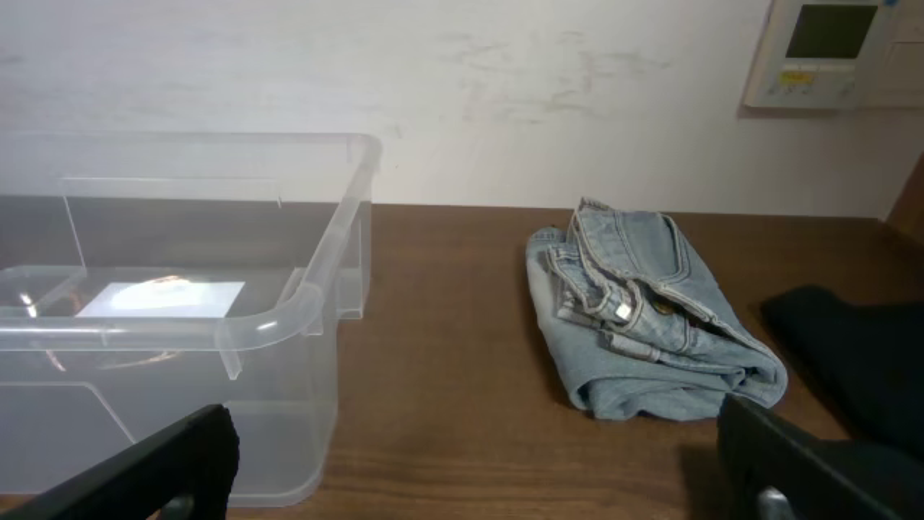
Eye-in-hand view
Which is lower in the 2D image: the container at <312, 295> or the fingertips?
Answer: The fingertips
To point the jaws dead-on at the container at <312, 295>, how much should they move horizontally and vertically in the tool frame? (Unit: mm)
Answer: 63 to the left, 26 down
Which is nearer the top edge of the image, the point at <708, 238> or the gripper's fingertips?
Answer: The point at <708, 238>
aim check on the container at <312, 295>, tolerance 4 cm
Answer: No
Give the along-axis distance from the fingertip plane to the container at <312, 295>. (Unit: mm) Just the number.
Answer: 103
